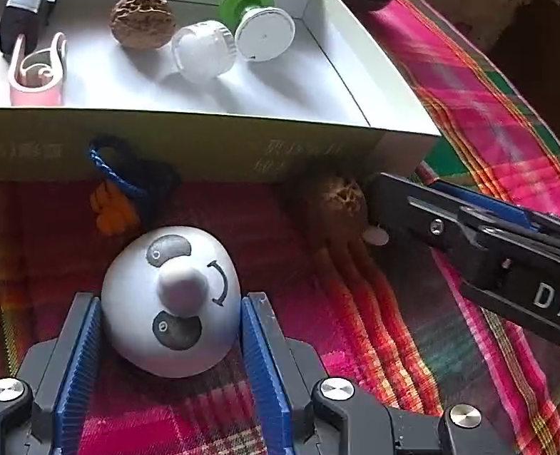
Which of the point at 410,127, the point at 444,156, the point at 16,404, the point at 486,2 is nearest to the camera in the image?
the point at 16,404

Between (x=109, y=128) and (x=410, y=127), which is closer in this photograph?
(x=109, y=128)

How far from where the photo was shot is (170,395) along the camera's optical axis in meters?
0.117

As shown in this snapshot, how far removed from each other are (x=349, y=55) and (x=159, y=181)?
0.155 metres

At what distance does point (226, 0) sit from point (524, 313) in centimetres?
20.3

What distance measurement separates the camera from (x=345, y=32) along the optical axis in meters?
0.240

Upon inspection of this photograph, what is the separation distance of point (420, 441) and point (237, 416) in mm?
62

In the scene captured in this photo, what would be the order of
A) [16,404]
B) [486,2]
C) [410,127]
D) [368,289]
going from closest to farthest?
[16,404] < [368,289] < [410,127] < [486,2]

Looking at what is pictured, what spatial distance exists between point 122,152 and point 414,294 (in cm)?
12.7

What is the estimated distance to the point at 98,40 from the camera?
0.618 feet

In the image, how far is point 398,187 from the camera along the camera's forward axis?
158mm

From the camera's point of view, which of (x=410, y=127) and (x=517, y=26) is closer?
(x=410, y=127)

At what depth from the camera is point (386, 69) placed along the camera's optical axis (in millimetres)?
215

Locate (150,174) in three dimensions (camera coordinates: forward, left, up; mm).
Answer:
(136, 42, 17)

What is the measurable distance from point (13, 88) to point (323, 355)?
0.144 meters

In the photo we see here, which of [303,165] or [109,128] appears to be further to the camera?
[303,165]

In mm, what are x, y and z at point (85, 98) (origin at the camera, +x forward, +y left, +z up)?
(163, 79, 54)

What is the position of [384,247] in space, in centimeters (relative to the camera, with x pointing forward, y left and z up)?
(18.4, -4.5, -0.9)

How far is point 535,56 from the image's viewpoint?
33.47 inches

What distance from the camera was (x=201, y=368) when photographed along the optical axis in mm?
114

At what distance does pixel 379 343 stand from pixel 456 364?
4.1 centimetres

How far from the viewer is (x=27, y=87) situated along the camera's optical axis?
144 millimetres

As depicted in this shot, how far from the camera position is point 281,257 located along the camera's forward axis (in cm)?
16.0
